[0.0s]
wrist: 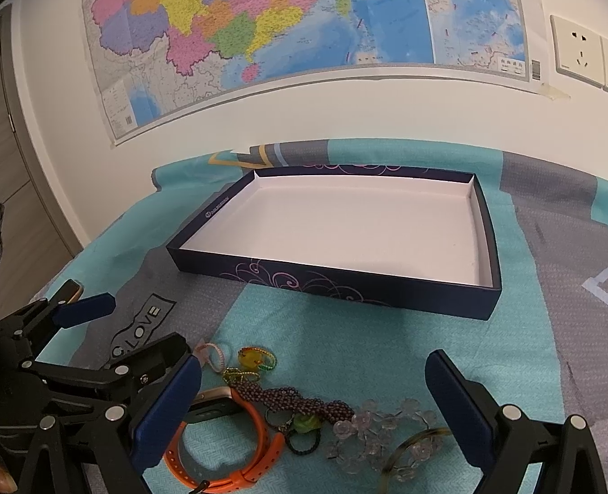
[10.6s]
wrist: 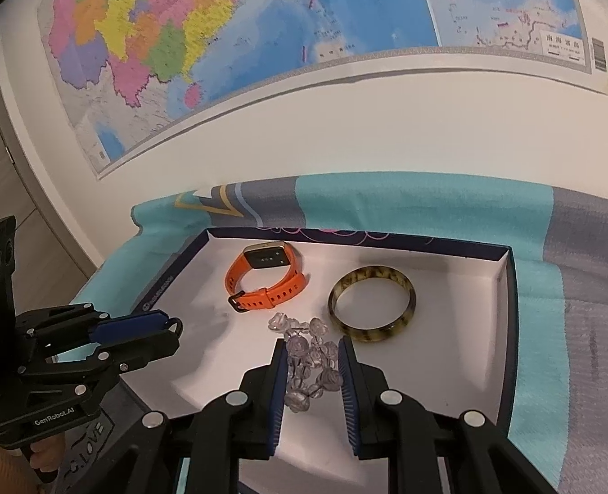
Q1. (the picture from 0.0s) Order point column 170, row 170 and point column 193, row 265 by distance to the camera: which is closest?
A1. point column 193, row 265

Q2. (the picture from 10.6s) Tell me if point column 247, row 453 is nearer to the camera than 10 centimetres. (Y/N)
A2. Y

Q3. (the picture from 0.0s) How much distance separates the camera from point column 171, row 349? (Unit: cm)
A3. 13.3

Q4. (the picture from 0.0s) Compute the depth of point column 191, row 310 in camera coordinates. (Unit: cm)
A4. 22.6

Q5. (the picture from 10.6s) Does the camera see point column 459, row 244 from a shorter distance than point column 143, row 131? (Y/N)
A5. Y

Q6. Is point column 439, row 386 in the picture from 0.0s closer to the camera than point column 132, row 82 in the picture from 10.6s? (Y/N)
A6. Y

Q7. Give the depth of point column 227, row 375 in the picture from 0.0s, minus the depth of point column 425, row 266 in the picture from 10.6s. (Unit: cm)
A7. -3.0

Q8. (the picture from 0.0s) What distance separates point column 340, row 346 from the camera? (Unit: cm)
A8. 17.0

